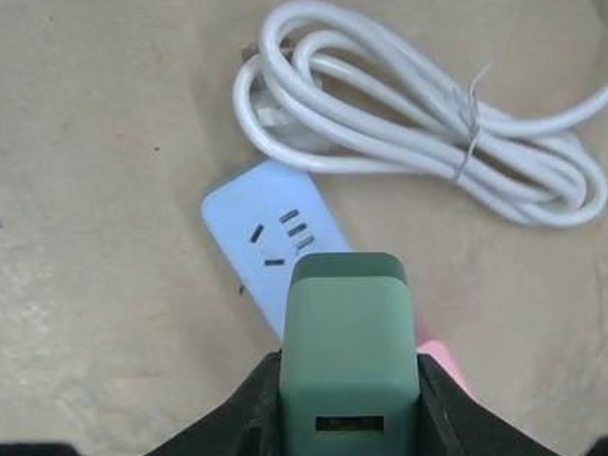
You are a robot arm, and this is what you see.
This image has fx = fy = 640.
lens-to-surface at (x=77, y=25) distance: 251 mm
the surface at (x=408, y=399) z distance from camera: 114 mm
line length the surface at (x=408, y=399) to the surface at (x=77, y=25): 203 mm
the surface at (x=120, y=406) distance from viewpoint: 291 mm
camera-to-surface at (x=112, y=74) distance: 257 mm
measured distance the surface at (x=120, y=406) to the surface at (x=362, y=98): 171 mm
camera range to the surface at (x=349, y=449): 117 mm
